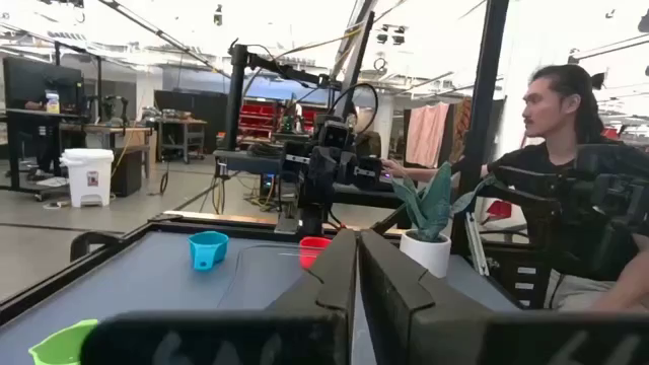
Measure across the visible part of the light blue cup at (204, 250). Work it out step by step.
Real size ≈ 6.8 cm
Endpoints: (190, 253), (226, 247)
Size in the image = √((226 − 190)² + (253 − 247)²) = 36 px
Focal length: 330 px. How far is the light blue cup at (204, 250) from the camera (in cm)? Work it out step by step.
Distance from the camera = focal length × real size / size in the image = 330 × 6.8 / 36 = 62.3 cm
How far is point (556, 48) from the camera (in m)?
3.475
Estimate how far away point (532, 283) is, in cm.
85.1
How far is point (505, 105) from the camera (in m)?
3.794
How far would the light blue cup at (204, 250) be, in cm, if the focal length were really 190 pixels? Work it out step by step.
Distance from the camera = focal length × real size / size in the image = 190 × 6.8 / 36 = 35.9 cm
